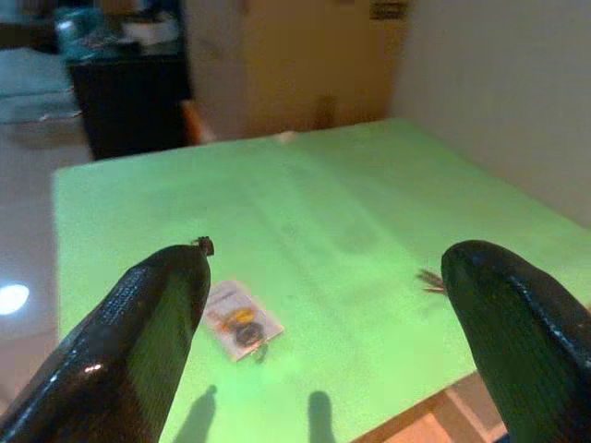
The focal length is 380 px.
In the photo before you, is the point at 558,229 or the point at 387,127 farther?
the point at 387,127

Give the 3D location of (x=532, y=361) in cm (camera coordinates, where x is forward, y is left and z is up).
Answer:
(6.7, -4.3, -2.5)

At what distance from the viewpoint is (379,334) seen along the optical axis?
33.9cm

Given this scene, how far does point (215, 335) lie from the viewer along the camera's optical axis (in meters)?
0.321

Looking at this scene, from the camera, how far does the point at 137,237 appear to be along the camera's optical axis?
1.373ft

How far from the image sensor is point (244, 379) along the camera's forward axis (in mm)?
293

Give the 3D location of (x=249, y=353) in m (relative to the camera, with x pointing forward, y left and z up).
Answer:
(0.312, 0.039, -0.110)

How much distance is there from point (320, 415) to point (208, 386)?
3.47 inches

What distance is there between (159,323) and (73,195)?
47.8cm

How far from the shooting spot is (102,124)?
885 millimetres

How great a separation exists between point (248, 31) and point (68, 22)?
2.311ft

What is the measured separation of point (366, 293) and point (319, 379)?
0.352 feet

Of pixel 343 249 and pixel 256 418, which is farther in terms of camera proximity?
pixel 343 249

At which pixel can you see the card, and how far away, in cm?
(238, 319), 33.4 cm

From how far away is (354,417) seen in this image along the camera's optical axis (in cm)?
27.8

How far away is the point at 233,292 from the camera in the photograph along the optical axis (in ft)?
1.184

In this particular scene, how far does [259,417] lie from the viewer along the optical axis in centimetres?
27.2

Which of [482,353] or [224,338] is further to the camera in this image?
[224,338]
